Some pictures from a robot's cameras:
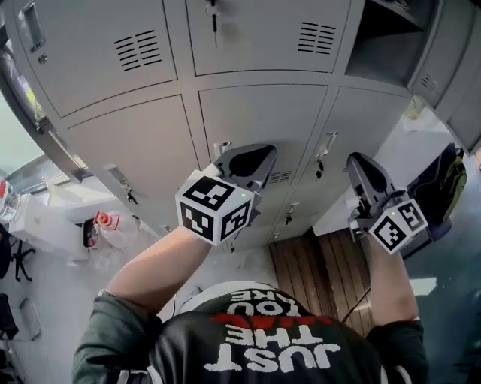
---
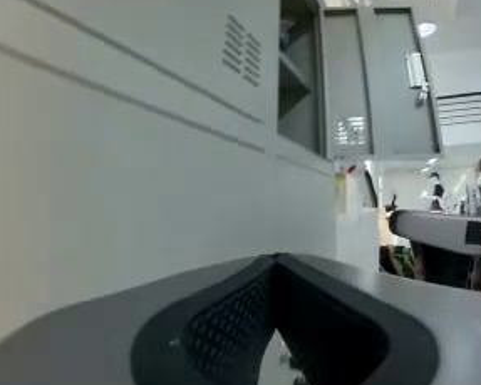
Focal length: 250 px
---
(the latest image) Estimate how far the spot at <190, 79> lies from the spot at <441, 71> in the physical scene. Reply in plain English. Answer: About 677.7 centimeters, straight-line.
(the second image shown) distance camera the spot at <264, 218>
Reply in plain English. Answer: Looks like 28.7 centimeters.
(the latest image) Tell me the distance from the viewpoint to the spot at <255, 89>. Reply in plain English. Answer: Looks like 26.7 centimeters.
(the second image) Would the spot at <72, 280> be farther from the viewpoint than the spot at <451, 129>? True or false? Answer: false
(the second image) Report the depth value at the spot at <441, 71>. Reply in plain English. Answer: Close to 434.1 centimeters.
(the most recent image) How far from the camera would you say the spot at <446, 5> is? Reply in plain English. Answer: Roughly 307.3 centimeters.
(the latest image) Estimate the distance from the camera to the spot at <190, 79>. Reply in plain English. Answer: The spot at <190, 79> sits about 18.6 centimeters away.
